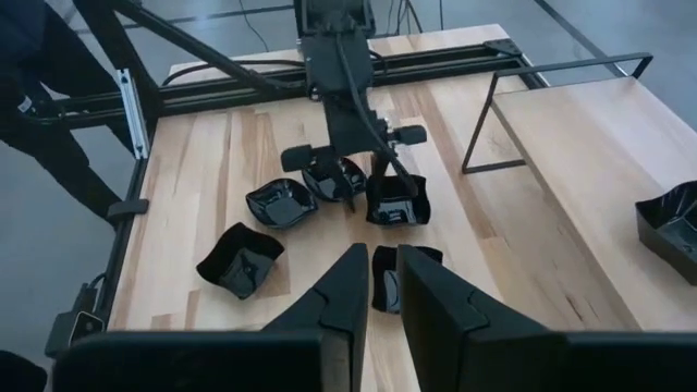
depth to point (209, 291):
18.1 in
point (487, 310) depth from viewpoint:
2.6 in
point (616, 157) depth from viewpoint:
15.2 in
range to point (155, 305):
17.7 in
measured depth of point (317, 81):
13.8 in
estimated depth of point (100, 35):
21.8 in
